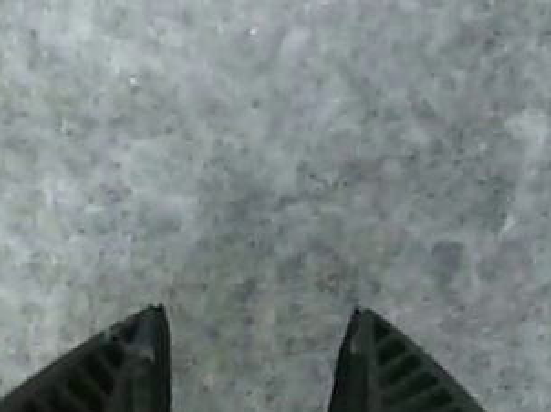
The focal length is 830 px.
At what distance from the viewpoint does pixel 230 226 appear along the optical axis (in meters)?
0.14

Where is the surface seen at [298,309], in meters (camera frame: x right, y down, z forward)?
(0.004, 0.017, 0.140)

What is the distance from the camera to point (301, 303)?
140 mm

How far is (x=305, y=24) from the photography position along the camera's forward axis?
0.451 ft

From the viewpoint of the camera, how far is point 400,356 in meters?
0.12

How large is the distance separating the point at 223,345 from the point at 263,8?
5.6 cm

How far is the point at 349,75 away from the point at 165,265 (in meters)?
0.04

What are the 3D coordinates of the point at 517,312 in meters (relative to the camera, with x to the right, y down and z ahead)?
(0.042, 0.019, 0.149)

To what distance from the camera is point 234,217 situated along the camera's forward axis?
0.448 feet

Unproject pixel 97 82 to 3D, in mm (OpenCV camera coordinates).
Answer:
(-28, -20, 131)

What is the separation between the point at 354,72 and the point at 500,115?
2.7 cm

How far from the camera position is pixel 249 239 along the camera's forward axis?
137 mm

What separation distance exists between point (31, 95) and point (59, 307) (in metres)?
0.03

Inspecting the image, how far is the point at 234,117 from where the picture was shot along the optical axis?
0.445 ft

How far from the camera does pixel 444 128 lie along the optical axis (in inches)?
5.65

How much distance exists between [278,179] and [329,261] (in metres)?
0.02

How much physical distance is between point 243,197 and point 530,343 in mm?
57

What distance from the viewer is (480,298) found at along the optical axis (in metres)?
0.15
